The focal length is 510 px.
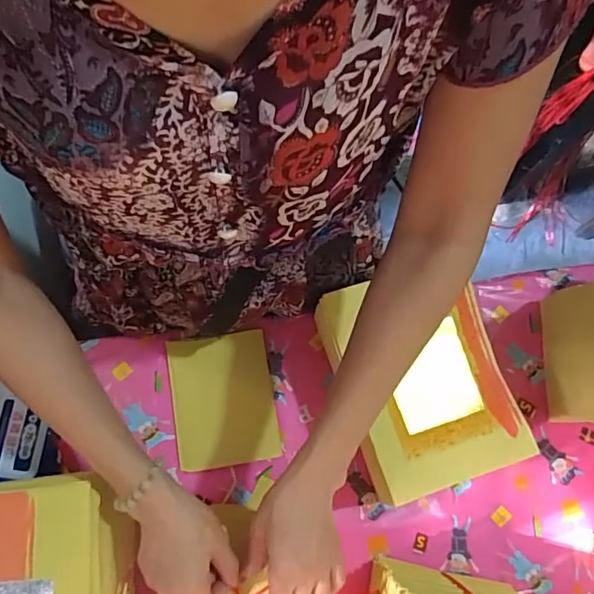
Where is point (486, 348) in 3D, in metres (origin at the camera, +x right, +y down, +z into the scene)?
(0.206, 0.058, 0.558)

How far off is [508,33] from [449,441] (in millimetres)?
392

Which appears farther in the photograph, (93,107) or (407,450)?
(407,450)

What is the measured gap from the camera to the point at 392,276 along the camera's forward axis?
38.9 centimetres

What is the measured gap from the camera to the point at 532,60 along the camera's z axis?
267 millimetres

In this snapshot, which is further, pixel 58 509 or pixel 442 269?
pixel 58 509

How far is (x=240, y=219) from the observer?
1.075 ft

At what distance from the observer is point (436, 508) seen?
0.612 meters

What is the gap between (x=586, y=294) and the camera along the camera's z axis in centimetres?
61.3

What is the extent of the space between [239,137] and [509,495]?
569 mm

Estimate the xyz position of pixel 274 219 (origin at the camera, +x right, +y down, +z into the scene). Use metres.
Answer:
(-0.014, -0.048, 0.324)

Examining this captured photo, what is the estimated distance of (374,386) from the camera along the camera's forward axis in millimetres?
400

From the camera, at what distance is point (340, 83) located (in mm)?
244

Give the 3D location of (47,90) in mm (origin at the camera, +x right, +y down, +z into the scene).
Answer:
(-107, -88, 225)

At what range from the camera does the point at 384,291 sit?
39.3cm

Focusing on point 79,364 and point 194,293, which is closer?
point 79,364

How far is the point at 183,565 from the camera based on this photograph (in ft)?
1.335

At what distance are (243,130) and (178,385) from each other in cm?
42.5

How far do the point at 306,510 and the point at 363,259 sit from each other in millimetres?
262

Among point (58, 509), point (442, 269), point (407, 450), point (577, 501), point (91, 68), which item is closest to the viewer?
point (91, 68)

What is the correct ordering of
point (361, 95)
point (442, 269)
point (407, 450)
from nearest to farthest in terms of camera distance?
point (361, 95) < point (442, 269) < point (407, 450)

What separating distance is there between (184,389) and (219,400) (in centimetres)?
4.4

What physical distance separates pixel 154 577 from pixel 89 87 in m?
0.380
